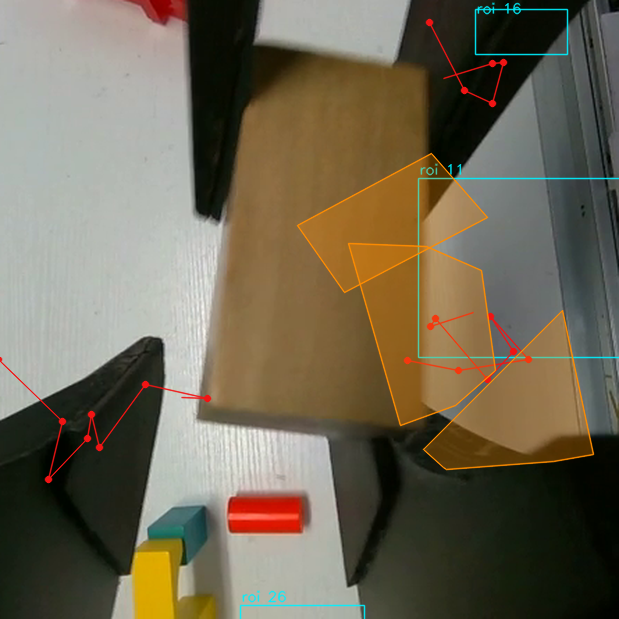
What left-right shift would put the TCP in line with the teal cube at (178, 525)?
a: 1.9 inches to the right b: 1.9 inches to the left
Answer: b
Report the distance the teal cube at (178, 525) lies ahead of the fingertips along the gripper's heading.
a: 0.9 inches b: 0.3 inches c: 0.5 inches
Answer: a
